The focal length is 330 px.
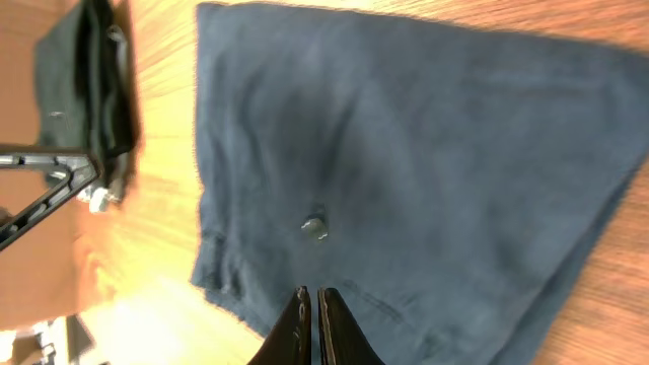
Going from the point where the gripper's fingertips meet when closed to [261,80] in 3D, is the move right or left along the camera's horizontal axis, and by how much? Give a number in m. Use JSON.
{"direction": "left", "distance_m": 0.046}

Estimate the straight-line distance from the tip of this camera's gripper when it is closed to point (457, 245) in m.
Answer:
0.101

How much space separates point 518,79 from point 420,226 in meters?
0.086

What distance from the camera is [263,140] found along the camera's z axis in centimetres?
25.8

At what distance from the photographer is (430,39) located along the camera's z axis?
0.560 feet

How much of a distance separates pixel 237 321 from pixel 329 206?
0.171 m

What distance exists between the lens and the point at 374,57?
0.190 metres

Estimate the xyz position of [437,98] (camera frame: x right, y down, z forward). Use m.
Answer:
(0.060, -0.043, 0.171)

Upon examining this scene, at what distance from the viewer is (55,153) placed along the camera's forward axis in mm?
169

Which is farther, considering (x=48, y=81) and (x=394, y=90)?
(x=48, y=81)

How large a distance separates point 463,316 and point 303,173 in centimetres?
13.3

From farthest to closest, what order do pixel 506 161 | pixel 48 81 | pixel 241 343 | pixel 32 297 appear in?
pixel 32 297 → pixel 48 81 → pixel 241 343 → pixel 506 161

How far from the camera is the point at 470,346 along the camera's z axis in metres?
0.166

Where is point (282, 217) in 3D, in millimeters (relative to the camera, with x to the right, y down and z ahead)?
(-30, 28, 256)

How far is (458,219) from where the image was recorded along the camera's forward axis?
0.167 metres

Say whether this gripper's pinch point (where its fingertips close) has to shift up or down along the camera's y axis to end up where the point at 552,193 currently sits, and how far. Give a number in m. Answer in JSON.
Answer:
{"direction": "up", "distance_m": 0.030}

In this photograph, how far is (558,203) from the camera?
0.139m

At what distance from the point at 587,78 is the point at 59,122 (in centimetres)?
65.7

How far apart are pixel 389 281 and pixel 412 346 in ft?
0.125

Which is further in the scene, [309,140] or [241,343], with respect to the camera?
[241,343]

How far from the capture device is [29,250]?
75.7 centimetres

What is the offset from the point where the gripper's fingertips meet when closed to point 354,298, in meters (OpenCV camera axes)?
(0.022, 0.042, 0.120)

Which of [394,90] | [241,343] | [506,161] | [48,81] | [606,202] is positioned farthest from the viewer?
[48,81]

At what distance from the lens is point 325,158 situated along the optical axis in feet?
0.730

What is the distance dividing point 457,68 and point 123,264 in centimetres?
57.9

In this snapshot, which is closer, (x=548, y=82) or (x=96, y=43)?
(x=548, y=82)

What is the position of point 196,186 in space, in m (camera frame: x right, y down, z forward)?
(-0.134, 0.005, 0.352)
